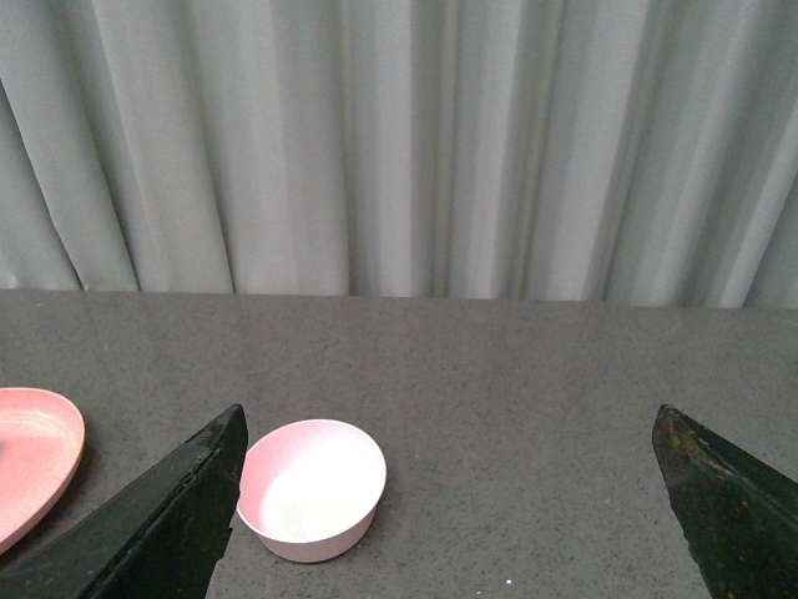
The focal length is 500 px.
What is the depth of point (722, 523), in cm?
8.0
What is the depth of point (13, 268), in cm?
73.9
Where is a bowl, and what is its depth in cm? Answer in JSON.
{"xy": [312, 488], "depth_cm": 43.7}
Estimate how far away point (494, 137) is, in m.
0.63
